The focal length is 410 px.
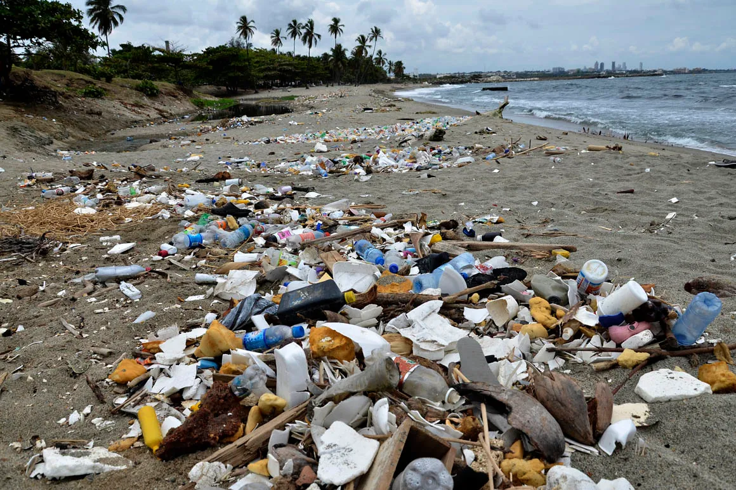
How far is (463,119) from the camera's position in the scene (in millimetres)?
14711

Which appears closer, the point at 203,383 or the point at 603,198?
the point at 203,383

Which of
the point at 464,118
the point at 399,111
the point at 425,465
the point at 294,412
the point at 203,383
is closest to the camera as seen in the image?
the point at 425,465

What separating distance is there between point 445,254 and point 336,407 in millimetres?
1971

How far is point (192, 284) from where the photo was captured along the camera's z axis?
3.41 metres

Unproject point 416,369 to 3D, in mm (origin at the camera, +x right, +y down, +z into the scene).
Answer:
(236, 606, 2002)

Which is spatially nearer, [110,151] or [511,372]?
[511,372]

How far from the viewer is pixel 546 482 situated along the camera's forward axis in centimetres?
146

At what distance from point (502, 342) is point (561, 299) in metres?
0.70

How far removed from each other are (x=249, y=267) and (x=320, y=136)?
30.8 feet

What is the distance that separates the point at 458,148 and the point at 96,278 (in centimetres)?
759

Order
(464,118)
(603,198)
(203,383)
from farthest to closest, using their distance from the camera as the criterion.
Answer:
1. (464,118)
2. (603,198)
3. (203,383)

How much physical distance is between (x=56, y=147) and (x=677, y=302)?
15.0 m

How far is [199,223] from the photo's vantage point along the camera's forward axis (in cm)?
466

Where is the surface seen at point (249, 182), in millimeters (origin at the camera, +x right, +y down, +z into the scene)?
(-2033, -1068, 7035)

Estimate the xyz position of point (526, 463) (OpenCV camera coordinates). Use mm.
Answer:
(580, 800, 1508)

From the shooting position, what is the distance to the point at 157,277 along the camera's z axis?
3551 millimetres

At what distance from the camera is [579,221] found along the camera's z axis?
15.1 ft

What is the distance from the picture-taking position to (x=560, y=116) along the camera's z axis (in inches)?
728

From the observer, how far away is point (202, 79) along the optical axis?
43.7 metres

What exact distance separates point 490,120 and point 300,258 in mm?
12478

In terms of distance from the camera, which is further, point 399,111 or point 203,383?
point 399,111

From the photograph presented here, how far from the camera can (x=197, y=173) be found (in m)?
7.65
